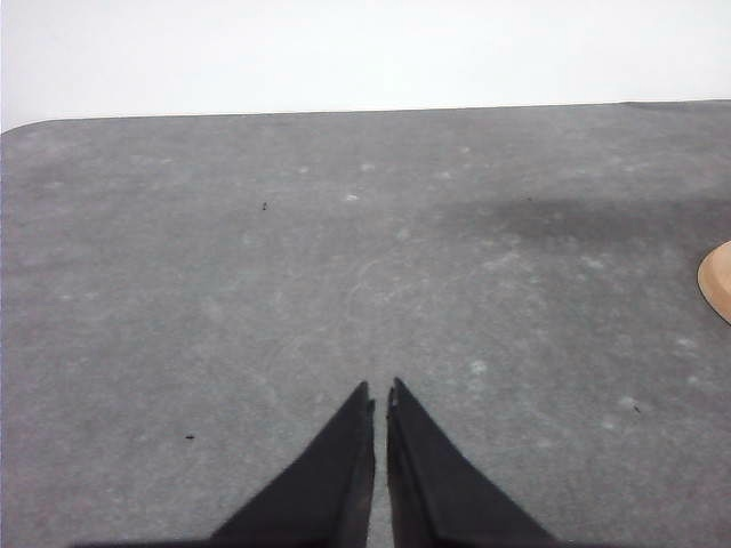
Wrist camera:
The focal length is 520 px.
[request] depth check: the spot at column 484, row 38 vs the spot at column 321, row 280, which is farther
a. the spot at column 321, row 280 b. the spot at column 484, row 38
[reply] b
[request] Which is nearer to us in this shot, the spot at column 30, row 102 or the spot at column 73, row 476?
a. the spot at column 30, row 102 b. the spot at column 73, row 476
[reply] b
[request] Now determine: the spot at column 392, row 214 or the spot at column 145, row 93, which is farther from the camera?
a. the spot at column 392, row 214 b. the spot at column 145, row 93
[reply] b
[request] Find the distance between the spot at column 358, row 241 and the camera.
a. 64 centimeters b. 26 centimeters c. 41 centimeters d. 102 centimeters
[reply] c
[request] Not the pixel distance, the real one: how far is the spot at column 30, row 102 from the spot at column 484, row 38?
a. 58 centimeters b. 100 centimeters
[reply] a
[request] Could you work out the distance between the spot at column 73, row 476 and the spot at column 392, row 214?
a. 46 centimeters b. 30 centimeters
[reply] b
